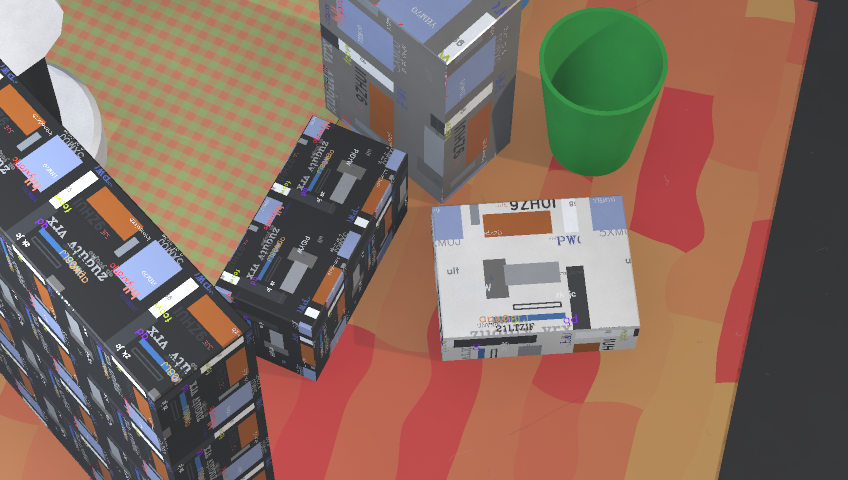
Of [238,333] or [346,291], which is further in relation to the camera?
[346,291]

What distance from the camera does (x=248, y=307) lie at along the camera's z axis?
115.3 cm

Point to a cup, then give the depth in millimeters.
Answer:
[599, 79], 1270 millimeters

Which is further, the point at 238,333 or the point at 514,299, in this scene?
the point at 514,299

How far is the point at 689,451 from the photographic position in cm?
118.4

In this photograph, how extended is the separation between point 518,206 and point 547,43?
0.098 metres

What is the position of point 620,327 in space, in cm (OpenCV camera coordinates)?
(11.4, 5.1, 118.6)

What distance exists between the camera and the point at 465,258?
120.5 cm

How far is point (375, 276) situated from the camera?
1.236m

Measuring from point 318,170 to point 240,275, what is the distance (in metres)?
0.081

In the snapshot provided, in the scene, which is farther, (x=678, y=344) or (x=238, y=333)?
(x=678, y=344)

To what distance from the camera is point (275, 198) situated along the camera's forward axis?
1180 millimetres

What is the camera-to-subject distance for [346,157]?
1.193 m

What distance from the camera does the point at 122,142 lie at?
4.188 feet

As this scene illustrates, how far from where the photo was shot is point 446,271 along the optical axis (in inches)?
47.26

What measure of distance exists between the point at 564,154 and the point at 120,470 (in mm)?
354

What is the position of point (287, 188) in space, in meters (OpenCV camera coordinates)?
(-0.079, -0.030, 1.183)

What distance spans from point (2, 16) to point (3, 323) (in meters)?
0.160
